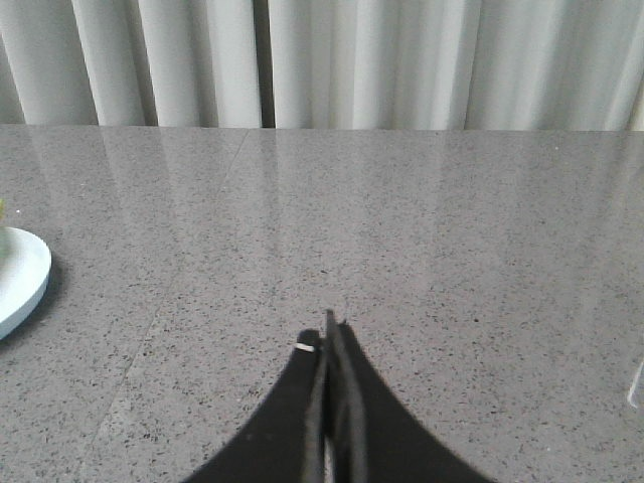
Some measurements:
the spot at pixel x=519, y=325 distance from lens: 36.0 cm
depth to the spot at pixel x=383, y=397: 8.2 cm
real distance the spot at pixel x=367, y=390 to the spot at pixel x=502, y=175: 55.0 cm
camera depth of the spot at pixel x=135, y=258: 43.6 cm
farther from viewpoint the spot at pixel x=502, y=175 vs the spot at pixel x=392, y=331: the spot at pixel x=502, y=175
